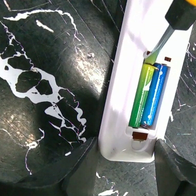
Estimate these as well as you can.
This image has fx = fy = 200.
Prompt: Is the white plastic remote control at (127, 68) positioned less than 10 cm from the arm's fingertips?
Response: Yes.

